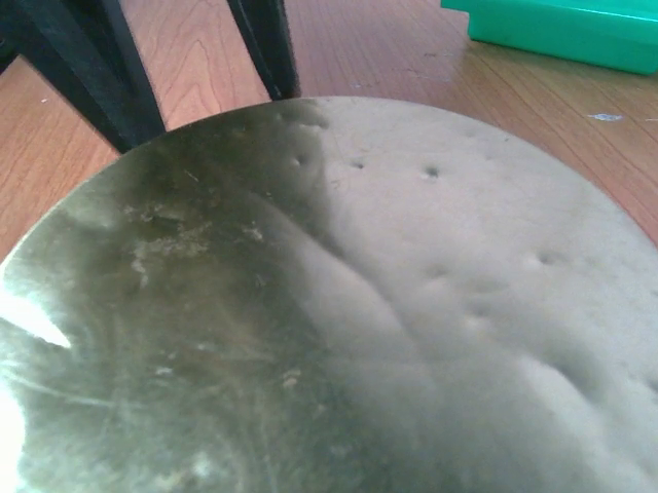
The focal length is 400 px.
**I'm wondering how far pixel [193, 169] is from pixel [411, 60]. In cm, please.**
Roughly 21.1 cm.

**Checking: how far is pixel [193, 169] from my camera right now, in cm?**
I'd say 6.0 cm.

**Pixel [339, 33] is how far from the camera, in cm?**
Close to 26.6 cm.

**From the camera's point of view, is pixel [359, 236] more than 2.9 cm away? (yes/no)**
Yes.

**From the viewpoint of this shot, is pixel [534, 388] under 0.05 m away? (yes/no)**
Yes.

